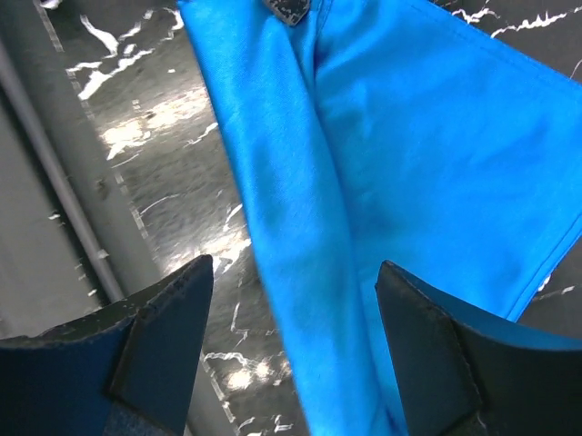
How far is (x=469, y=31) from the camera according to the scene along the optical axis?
174mm

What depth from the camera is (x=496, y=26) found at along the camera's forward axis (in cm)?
17.4

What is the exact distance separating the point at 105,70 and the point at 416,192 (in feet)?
0.582

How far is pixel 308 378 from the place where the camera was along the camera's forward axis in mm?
185

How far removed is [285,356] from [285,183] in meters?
0.105

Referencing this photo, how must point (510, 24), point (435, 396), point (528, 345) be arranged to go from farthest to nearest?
1. point (510, 24)
2. point (435, 396)
3. point (528, 345)

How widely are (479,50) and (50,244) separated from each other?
10.07 inches

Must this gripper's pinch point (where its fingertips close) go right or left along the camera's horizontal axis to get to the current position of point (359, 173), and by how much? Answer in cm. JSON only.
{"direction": "right", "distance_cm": 3.6}

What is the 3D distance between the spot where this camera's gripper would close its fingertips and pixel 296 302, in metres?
0.037

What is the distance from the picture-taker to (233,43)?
16.7 centimetres

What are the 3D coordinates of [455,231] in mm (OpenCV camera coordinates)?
(86, 5, 190)

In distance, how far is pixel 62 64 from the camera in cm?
18.9

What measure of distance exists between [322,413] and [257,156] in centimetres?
13.7

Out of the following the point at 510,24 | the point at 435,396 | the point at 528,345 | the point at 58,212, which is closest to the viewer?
the point at 528,345

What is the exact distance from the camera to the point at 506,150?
0.182 meters

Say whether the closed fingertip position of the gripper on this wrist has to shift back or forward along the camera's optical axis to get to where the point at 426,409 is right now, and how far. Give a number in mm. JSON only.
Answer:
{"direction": "back", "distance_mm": 55}

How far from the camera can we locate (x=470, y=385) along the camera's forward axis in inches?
2.73

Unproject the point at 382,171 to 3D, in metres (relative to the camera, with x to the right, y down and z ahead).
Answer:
(0.046, -0.027, 0.187)

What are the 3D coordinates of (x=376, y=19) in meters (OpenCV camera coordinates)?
(0.041, -0.100, 0.174)

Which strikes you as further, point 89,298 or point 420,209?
point 89,298

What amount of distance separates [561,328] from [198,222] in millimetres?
212

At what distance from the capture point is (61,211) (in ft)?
0.667

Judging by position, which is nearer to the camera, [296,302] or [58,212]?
[296,302]

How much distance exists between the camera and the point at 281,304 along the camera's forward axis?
0.181 meters

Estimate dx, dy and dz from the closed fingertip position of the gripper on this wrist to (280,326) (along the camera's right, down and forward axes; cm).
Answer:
(-0.6, 3.5, 3.7)

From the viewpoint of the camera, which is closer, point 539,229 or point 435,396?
point 435,396

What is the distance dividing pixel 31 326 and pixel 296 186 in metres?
0.183
